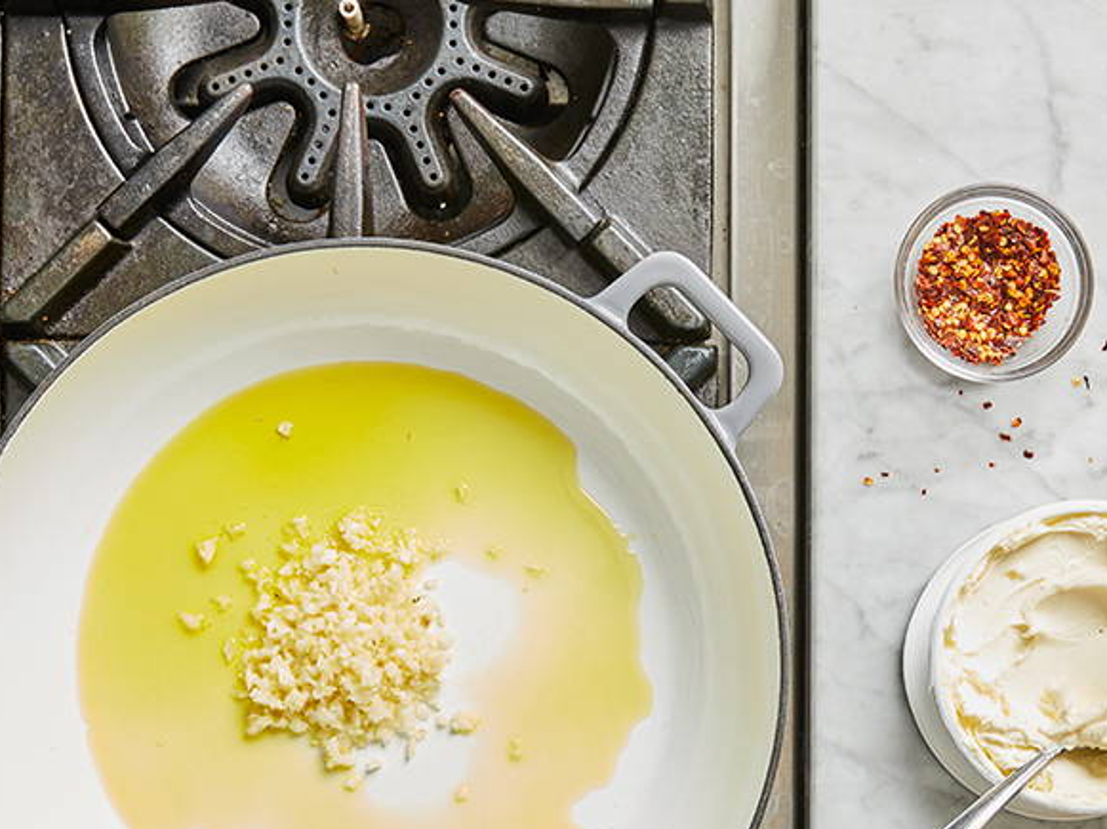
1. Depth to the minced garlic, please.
34.8 inches
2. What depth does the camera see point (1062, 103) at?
36.0 inches
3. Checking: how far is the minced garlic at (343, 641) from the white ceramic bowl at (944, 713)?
8.6 inches
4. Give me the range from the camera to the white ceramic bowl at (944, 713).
34.8 inches
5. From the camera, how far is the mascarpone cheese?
35.4 inches
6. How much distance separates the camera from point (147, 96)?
36.0 inches
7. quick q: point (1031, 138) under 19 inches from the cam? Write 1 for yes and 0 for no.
0
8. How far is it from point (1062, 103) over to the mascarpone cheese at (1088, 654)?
8.1 inches
